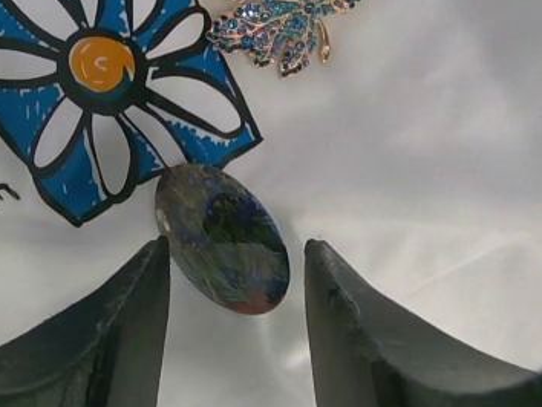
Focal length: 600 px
Judging from the image, how far is the point at <273, 179> from the point at <299, 31> (mm)? A rough figure will do.
39 mm

depth of the point at <273, 199>
Report lengths in mm. A rough figure will do.
161 mm

Let me know the depth of the point at <156, 8>. Report lengths in mm. A rough figure will do.
142 mm

